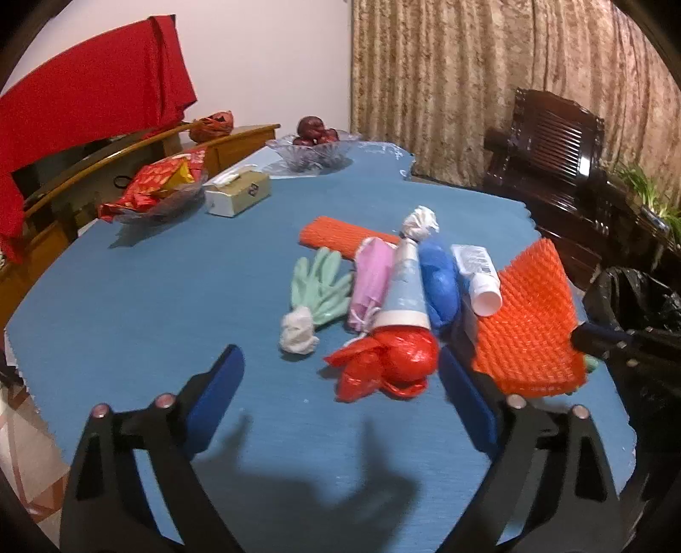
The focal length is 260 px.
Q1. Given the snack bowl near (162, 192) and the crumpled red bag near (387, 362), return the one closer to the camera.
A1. The crumpled red bag.

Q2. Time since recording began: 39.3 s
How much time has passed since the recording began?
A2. 39.3 seconds

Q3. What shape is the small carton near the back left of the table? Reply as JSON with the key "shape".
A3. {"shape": "rectangular box"}

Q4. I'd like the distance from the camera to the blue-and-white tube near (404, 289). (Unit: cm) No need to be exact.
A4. Approx. 21 centimetres.

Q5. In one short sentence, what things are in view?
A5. A table with a blue cover holds a green glove, tubes, crumpled plastic bags, orange foam netting, a small box and a bowl of fruit, with a dark wooden chair and curtains behind.

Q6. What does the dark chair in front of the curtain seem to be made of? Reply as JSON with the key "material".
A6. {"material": "wood"}

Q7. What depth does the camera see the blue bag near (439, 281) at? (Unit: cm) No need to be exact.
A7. Approx. 22 centimetres.

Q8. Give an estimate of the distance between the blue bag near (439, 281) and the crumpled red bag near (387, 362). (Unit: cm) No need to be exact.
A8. Approx. 8 centimetres.

